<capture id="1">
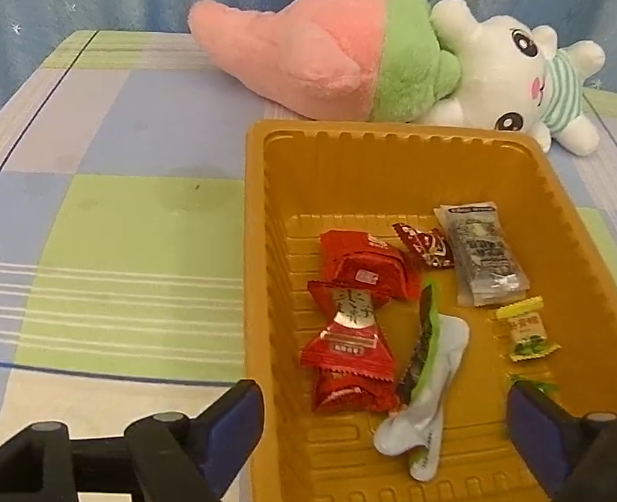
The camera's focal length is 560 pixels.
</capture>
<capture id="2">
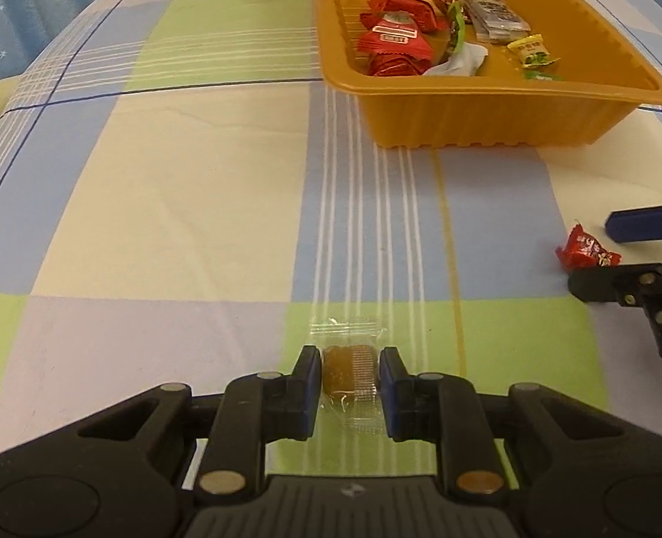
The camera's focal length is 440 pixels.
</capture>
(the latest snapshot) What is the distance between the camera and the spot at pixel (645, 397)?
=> 6.6 in
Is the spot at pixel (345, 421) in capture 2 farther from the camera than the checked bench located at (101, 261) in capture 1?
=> no
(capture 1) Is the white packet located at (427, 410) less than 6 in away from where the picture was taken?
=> no
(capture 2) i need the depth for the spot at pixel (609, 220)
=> 8.4 in
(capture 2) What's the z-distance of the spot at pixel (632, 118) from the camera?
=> 11.0 in
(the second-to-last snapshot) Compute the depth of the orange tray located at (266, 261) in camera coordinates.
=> 11.6 in
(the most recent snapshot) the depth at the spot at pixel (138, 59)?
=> 12.5 in
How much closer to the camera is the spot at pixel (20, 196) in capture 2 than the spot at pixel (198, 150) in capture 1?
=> 8.5 in
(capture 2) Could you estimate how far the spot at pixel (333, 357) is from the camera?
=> 6.1 in
